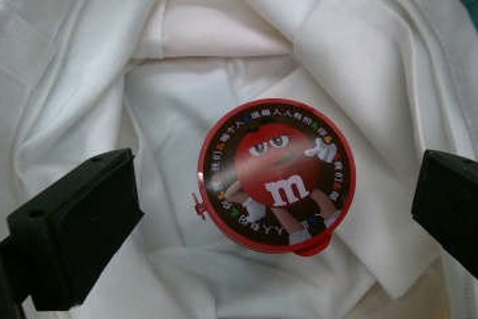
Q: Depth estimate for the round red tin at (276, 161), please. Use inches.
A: The round red tin at (276, 161) sits about 5in away.
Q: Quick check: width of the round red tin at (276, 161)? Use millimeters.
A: Approximately 63mm.
